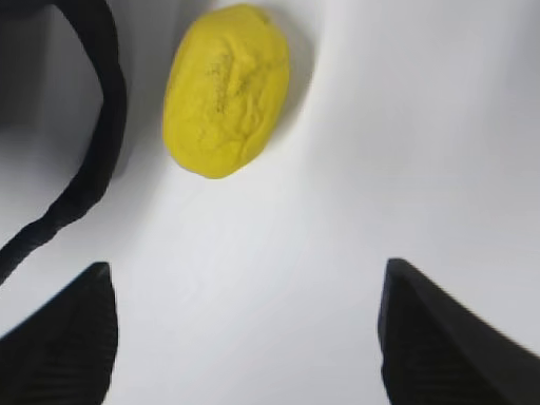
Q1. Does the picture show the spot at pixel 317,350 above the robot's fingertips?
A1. no

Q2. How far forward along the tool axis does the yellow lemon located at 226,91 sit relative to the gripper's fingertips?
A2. 8.3 centimetres

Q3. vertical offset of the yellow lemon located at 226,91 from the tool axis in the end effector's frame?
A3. up 2.8 centimetres

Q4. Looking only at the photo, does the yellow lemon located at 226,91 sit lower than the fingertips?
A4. no

